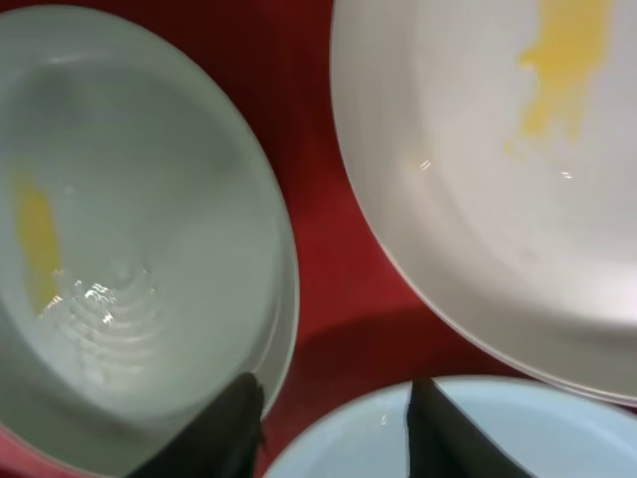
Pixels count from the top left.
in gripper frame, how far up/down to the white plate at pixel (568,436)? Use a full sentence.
In the gripper's frame, the vertical correction needed to align with the white plate at pixel (568,436) is 0.052 metres down.
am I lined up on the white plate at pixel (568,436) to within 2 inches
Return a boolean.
false
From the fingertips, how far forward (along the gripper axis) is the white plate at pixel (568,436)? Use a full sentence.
Along where the gripper points, the separation between its tips and the white plate at pixel (568,436) is 0.034 metres.
